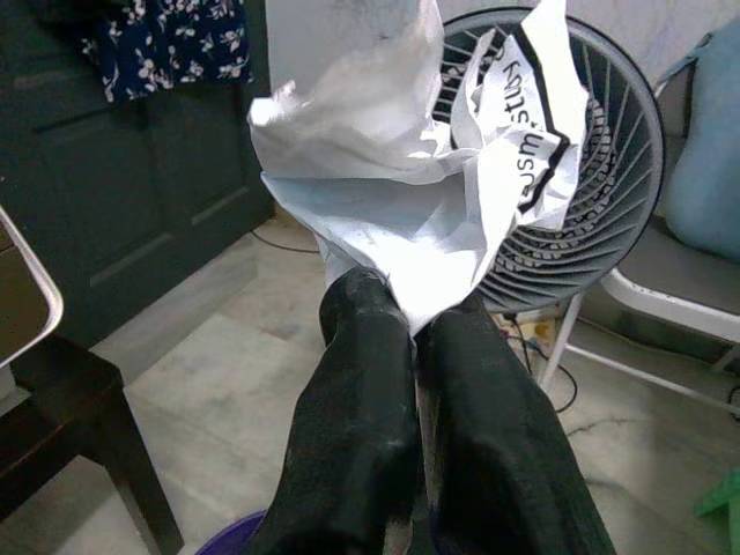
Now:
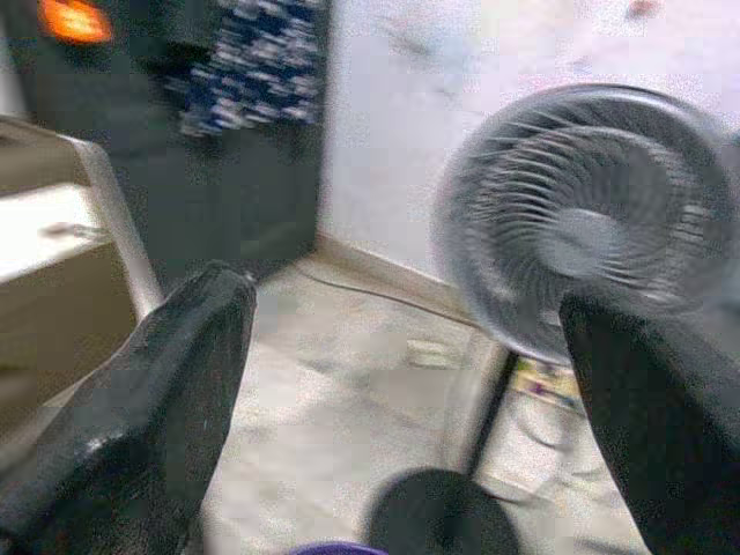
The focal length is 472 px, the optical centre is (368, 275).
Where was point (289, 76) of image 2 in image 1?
[222, 32]
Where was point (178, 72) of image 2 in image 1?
[94, 33]
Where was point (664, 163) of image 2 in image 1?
hidden
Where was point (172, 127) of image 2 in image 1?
[98, 96]
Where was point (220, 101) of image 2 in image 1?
[147, 63]
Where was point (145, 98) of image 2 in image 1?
[59, 65]
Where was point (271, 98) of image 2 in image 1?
[204, 58]
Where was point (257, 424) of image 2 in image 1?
[220, 397]
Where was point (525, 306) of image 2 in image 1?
hidden
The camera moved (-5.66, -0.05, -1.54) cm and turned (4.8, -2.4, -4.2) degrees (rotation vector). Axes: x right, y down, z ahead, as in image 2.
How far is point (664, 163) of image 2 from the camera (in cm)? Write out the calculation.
Same point in image 1: hidden, so can't triangulate
Depth ≈ 39.1 cm
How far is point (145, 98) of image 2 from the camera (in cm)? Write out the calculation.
Same point in image 1: (59, 65)
Lens distortion: small
Corrected for the turn = (59, 65) rotated by (-4.8, 2.4, 4.2) degrees = (110, 95)
Shift in x = 110 − 145 = -35 px
Pixels from centre = 110 − 368 = -258 px
Depth = (focal length × move right − pixels from centre × move ahead) / shift = (472 × (-5.66) − (-258) × (-1.54)) / (-35) = (-2671.52 − 397.32) / (-35) = -3068.84 / (-35) = 87.7 cm
